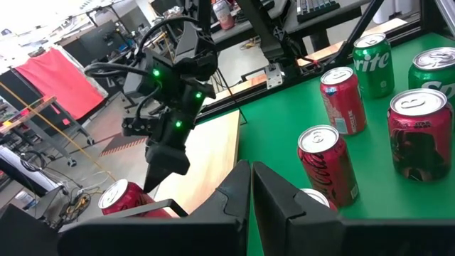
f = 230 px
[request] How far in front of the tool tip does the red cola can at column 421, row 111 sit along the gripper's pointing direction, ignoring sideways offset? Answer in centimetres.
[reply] 16.5 cm from the fingertips.
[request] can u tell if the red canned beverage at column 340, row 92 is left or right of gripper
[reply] Pretty sure it's right.
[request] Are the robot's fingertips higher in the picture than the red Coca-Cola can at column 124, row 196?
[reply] Yes.
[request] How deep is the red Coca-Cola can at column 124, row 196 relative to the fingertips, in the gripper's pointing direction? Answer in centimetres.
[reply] About 20.0 cm along the axis.
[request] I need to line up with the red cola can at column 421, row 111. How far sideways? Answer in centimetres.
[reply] About 21.6 cm right.
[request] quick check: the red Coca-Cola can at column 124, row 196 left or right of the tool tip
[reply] left
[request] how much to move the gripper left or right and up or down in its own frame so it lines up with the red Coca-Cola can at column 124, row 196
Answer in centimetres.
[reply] Move the gripper 17.4 cm left and 16.2 cm down.
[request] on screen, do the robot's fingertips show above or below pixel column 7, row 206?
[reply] The robot's fingertips appear above pixel column 7, row 206 in the image.
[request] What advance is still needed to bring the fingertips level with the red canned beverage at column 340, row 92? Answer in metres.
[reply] Roughly 0.298 m.
